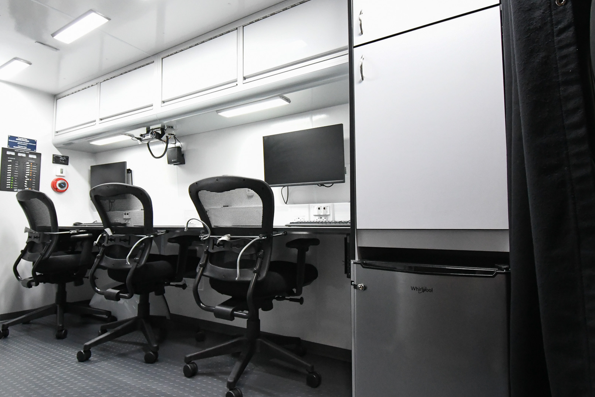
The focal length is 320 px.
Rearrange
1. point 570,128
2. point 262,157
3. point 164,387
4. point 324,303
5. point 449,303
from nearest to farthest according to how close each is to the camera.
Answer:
point 570,128
point 449,303
point 164,387
point 324,303
point 262,157

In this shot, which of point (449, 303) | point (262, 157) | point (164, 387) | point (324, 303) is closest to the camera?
point (449, 303)

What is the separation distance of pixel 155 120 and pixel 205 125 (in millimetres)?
437

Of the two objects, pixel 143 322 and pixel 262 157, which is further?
pixel 262 157

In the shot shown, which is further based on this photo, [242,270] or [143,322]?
[143,322]

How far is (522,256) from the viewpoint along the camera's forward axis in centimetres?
54

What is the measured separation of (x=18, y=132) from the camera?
3.43m

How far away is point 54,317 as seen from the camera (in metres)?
3.16

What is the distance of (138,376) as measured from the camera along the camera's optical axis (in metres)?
1.91

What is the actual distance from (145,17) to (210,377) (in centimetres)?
262

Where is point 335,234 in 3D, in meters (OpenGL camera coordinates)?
(0.23, -0.22, -1.94)

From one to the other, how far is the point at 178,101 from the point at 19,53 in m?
1.67

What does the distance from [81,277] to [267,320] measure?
1811 mm

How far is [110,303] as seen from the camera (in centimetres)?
304

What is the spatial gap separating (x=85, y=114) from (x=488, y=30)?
147 inches

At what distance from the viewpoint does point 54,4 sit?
2301 millimetres

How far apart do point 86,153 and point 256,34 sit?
9.95 ft

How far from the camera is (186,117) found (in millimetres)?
2702

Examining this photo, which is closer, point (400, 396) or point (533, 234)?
point (533, 234)

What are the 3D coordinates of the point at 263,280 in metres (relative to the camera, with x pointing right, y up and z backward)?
(-0.19, -0.45, -1.73)

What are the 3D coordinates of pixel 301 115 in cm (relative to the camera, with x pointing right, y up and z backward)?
(3, 69, -263)

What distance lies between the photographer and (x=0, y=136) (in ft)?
10.7

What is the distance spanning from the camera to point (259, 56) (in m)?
2.30
